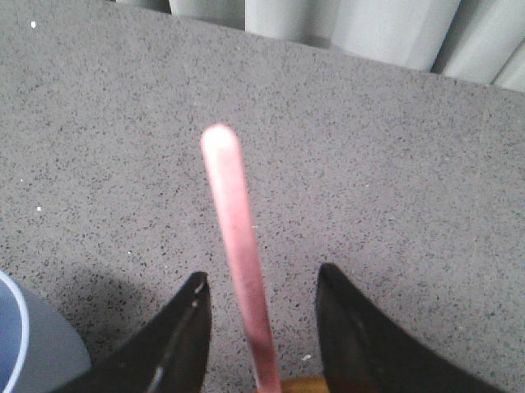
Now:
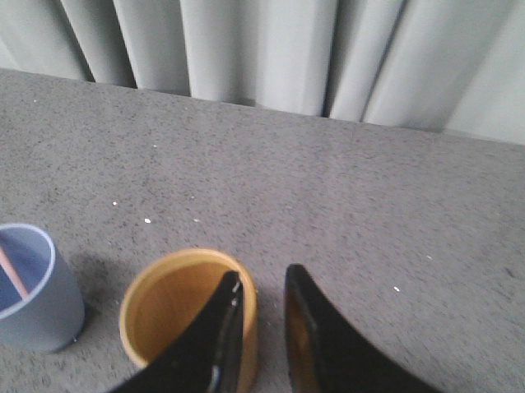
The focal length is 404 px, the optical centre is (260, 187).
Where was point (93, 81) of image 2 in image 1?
[112, 1]
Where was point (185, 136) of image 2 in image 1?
[238, 92]
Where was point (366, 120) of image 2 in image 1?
[502, 83]
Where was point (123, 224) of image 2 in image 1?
[150, 223]
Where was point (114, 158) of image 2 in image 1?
[139, 118]
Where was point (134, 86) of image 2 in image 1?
[167, 10]
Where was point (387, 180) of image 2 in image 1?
out of view
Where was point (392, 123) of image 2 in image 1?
out of view
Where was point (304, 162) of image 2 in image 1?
[411, 144]
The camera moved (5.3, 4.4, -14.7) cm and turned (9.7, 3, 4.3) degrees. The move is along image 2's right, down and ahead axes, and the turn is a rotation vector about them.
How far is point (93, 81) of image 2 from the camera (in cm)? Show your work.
In image 1: (112, 1)
Lens distortion: small
Without the rotation = (112, 1) rotated by (-9.7, -3, -4.3) degrees = (86, 87)
Shift in x = 86 - 93 = -7 px, too small to triangulate
Depth by eye ≈ 61.0 cm
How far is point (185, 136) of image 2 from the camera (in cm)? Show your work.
In image 1: (238, 92)
Lens distortion: small
Without the rotation = (238, 92) rotated by (-9.7, -3, -4.3) degrees = (213, 164)
Shift in x = 213 - 185 = 28 px
Pixels from centre = 213 - 260 = -47 px
Depth = (focal length × move right - pixels from centre × move ahead) / shift = (404 × 5.3 - (-47) × (-14.7)) / 28 = (2141.2 - 690.9) / 28 = 1450.3 / 28 = 51.8 cm
